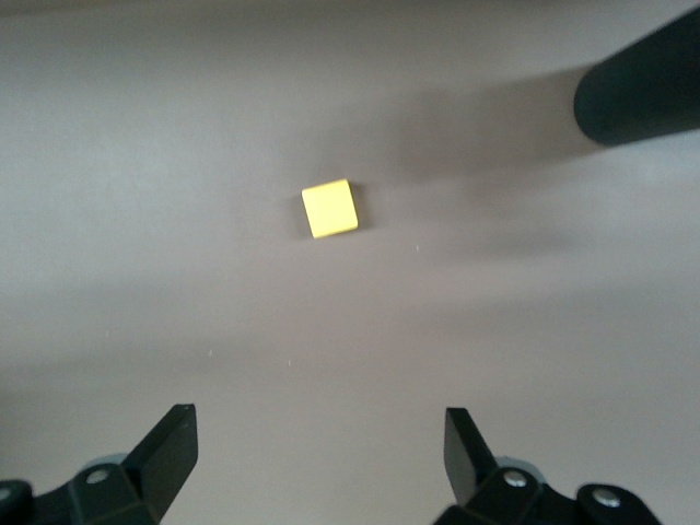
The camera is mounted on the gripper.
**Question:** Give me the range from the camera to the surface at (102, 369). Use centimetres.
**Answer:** 53.2 cm

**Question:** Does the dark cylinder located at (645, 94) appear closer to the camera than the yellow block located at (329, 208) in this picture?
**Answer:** yes

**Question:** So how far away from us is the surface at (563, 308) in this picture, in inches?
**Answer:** 20.0 in

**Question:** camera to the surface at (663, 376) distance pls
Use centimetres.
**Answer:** 52.0 cm

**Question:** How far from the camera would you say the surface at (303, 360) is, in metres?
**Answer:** 0.525 m

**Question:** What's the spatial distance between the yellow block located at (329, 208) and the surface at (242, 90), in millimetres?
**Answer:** 172 mm

